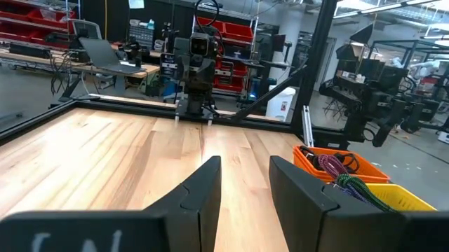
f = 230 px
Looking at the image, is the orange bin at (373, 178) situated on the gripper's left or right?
right
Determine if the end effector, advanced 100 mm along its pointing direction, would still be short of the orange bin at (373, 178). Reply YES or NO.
YES
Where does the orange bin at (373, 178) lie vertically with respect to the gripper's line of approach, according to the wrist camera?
down 173 mm
